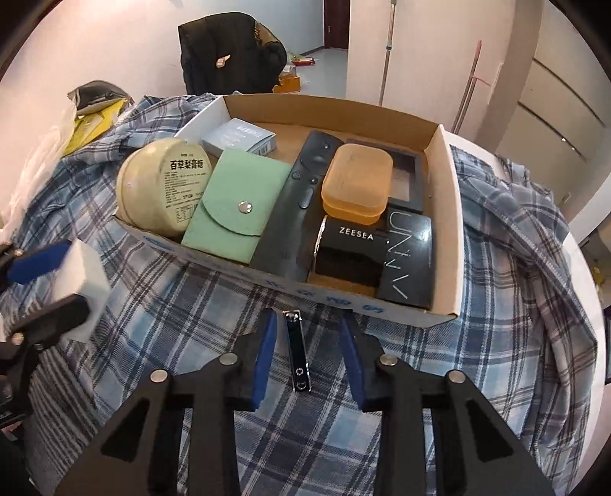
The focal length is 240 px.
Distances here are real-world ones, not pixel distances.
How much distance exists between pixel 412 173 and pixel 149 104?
1.451ft

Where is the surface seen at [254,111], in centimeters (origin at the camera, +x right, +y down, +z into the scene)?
(-5.7, -16.1, 22.4)

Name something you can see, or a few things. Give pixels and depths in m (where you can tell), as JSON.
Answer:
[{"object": "black remote", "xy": [298, 206], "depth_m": 0.162}, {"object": "metal nail clipper", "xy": [295, 353], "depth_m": 0.128}, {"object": "round cream tin", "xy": [164, 187], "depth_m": 0.126}, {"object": "blue plaid shirt", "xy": [508, 267]}, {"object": "cardboard box", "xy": [445, 214], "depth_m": 0.142}, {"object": "orange case", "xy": [357, 181], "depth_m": 0.141}]

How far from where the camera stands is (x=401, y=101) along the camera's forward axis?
1.182m

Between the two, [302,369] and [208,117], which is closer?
[302,369]

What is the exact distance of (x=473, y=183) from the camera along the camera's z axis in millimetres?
172

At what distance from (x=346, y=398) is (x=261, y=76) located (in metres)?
1.483

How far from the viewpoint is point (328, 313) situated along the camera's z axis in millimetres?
143

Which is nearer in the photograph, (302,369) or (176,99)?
(302,369)

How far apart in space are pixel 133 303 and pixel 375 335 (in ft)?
0.584

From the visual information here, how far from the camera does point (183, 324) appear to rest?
0.456 feet

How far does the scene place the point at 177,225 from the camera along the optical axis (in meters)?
0.139

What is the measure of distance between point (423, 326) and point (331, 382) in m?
0.066

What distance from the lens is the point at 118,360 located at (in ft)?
0.401

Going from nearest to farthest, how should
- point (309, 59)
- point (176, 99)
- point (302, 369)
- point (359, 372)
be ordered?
1. point (359, 372)
2. point (302, 369)
3. point (176, 99)
4. point (309, 59)

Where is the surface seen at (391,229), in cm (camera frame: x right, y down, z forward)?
(5.8, -1.7, 14.7)

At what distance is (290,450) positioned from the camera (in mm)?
101

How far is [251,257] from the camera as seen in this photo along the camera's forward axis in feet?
0.493
